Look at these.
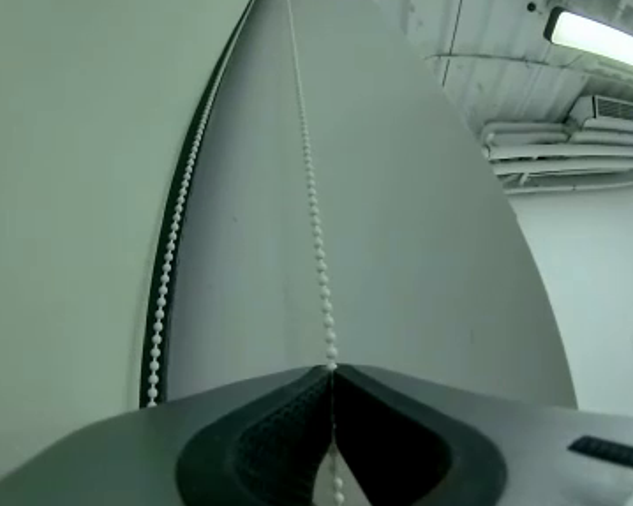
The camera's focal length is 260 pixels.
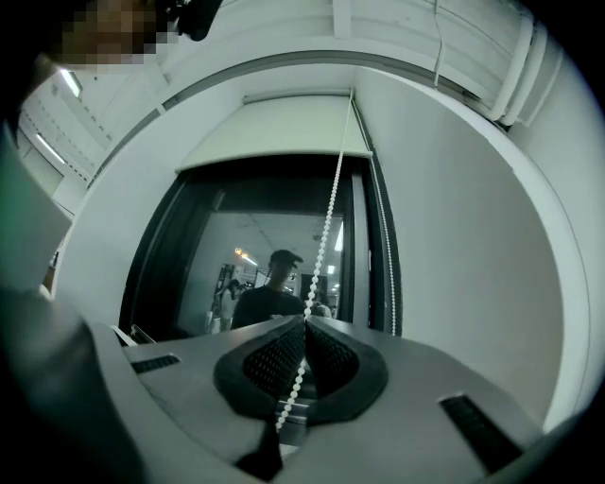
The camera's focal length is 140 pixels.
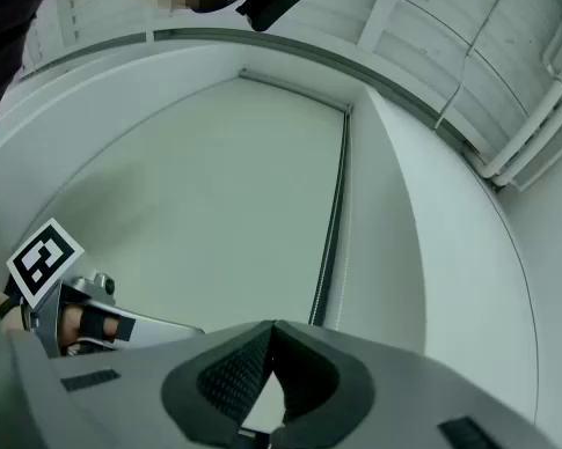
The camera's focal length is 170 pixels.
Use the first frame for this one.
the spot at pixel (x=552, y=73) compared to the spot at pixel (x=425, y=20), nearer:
The spot at pixel (x=425, y=20)
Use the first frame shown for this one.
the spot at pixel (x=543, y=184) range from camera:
1.89 metres
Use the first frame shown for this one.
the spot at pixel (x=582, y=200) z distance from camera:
1.84 metres
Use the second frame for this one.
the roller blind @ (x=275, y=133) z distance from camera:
0.46 metres
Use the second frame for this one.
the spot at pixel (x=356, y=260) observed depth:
0.29 metres
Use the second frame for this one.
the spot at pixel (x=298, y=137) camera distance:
0.44 metres
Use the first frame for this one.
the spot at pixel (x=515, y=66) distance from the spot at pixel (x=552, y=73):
0.37 metres
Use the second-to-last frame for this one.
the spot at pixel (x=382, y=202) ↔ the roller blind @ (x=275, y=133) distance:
0.46 metres
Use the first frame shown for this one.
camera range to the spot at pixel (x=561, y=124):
1.65 metres
